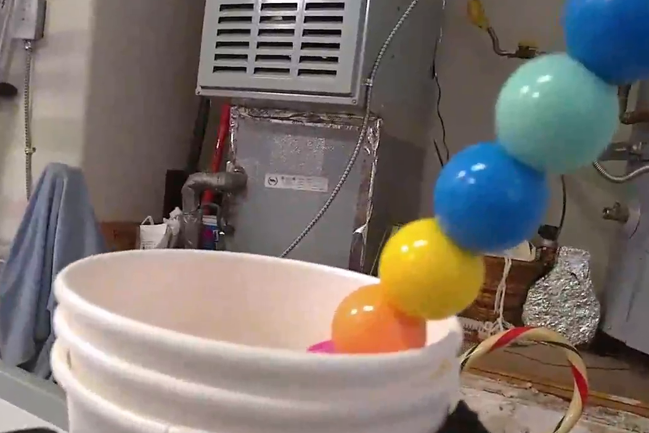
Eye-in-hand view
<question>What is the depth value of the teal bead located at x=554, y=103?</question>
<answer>about 7.7 centimetres</answer>
